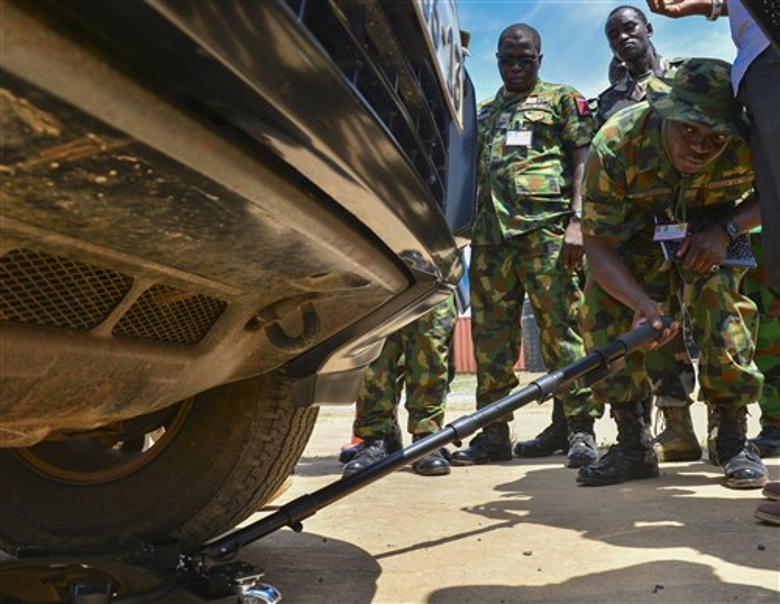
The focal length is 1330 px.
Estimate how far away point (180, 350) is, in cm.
281.8
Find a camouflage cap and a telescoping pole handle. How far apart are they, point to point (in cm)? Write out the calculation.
Camouflage cap: pixel (699, 95), depth ≈ 408.4 cm
Telescoping pole handle: pixel (437, 439), depth ≈ 342.9 cm
Difference across the image ≈ 128.5 cm
Depth difference = 408.4 - 342.9 = 65.5 cm
Straight-line distance = √(difference across the image² + depth difference²) = √(128.5² + 65.5²) = 144.2 cm
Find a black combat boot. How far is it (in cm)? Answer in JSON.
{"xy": [624, 453], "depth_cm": 447.7}
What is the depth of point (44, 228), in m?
2.40
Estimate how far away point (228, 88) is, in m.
2.33
